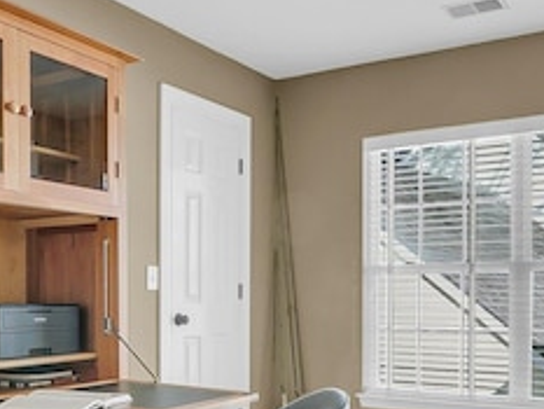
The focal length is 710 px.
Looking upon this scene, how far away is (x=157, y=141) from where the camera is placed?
3931mm

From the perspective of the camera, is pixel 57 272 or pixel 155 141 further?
pixel 155 141

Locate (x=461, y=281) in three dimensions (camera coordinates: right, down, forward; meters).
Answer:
(1.14, 0.48, 4.22)

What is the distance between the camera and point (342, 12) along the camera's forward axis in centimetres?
391

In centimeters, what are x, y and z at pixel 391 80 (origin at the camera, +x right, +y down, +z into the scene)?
(75, -74, 461)

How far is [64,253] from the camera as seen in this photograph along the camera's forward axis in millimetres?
2916

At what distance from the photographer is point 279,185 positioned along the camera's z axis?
4895mm

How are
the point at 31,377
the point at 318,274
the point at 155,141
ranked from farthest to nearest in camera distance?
the point at 318,274
the point at 155,141
the point at 31,377

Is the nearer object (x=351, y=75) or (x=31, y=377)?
(x=31, y=377)

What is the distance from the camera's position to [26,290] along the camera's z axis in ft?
9.79

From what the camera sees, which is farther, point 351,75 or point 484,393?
point 351,75

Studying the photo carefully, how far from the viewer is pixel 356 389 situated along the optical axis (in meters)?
4.45

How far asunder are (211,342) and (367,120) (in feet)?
5.67

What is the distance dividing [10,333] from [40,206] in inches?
17.8

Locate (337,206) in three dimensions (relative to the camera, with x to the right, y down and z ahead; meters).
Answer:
(0.43, 0.04, 4.69)

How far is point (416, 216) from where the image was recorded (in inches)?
175

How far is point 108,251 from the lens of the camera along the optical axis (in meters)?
2.81

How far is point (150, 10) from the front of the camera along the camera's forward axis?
3887mm

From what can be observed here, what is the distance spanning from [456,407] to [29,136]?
287 centimetres

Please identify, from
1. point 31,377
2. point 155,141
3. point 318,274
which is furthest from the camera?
point 318,274

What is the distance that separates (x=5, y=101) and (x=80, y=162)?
1.21 ft

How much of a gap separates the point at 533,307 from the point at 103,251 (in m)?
2.46

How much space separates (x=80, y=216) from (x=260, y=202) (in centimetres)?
206
